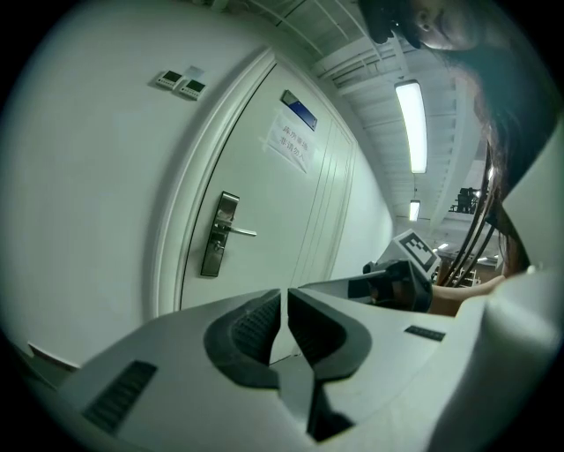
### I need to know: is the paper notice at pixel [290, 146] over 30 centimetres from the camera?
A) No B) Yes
B

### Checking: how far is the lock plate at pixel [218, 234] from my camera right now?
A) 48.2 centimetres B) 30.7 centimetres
A

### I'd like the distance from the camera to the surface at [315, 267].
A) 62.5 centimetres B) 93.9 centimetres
B

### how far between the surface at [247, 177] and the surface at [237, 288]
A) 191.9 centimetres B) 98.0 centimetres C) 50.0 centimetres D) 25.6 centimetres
C

